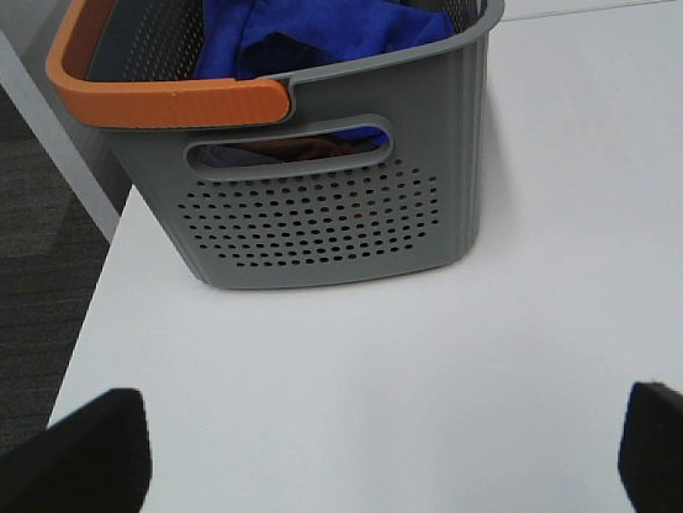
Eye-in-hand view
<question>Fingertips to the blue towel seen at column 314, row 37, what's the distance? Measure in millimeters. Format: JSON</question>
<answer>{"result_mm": 413}</answer>
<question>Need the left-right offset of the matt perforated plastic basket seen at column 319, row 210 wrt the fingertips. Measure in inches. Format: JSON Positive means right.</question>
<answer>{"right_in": -1.5}</answer>
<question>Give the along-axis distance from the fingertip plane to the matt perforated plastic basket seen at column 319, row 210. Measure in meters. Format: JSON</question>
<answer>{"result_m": 0.279}</answer>
